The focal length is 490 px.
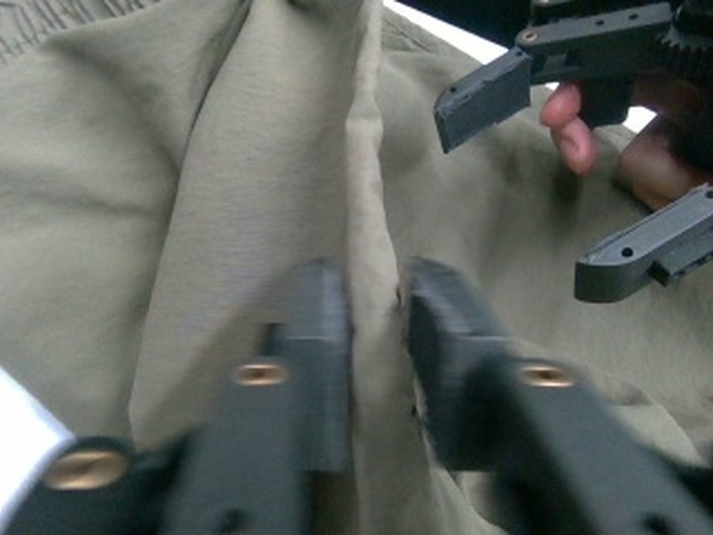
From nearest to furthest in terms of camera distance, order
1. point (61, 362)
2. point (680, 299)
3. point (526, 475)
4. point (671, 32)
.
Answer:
point (526, 475)
point (61, 362)
point (671, 32)
point (680, 299)

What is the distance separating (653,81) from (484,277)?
0.328 feet

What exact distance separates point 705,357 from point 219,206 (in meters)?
0.212

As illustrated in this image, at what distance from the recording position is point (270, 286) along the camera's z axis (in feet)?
0.474

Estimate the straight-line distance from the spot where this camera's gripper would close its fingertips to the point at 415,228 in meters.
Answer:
0.107

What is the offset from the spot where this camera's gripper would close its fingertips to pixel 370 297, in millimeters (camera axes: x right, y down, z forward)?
(0, -1, -12)

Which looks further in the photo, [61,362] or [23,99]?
[23,99]

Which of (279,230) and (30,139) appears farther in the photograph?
(30,139)

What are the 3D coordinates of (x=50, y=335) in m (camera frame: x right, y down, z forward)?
(-0.095, 0.021, 0.145)

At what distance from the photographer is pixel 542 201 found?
24.2cm

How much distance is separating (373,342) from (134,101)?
0.153 meters

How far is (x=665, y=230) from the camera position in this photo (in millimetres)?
133

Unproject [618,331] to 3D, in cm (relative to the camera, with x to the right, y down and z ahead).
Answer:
(11.3, 2.8, 21.5)

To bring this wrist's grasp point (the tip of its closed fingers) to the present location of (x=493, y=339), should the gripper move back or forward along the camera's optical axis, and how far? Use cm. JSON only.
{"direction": "back", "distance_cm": 3.3}

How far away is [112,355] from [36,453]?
34mm

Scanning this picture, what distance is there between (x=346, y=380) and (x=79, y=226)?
0.133m

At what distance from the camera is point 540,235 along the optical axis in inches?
9.18

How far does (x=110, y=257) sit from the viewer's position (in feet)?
0.553

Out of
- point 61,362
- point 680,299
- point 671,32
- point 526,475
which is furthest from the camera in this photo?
point 680,299

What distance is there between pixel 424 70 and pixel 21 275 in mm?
236

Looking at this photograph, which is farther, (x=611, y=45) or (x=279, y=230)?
(x=611, y=45)

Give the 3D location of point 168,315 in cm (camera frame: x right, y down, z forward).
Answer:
(-5.6, 1.4, 14.0)

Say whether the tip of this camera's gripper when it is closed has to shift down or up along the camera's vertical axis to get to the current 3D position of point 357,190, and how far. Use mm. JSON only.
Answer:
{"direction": "up", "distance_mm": 27}

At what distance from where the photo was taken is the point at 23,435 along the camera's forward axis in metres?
0.130

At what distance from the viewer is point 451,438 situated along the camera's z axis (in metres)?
0.081

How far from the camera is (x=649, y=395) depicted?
7.97 inches

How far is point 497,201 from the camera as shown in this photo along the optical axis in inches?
9.37
